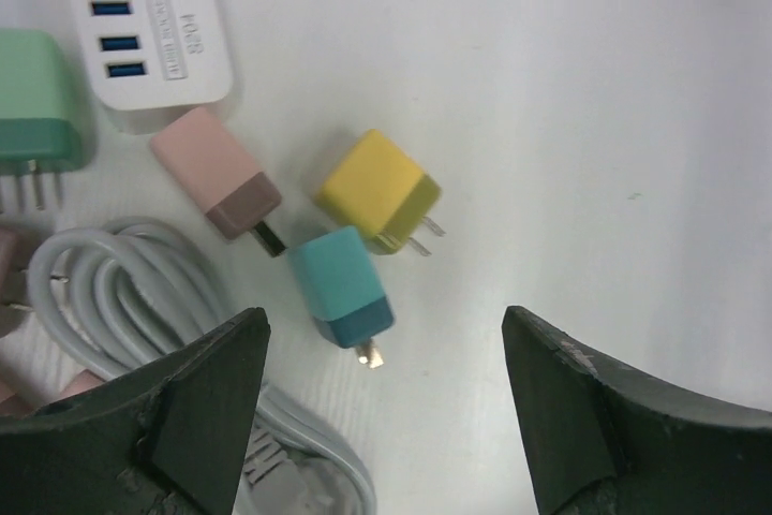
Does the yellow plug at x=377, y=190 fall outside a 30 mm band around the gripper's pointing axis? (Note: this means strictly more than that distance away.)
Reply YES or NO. NO
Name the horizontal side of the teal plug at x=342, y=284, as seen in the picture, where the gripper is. right
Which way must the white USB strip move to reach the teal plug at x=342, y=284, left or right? right
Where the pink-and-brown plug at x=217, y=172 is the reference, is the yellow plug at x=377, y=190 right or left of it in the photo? right
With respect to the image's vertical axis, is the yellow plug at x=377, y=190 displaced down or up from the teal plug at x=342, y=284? up
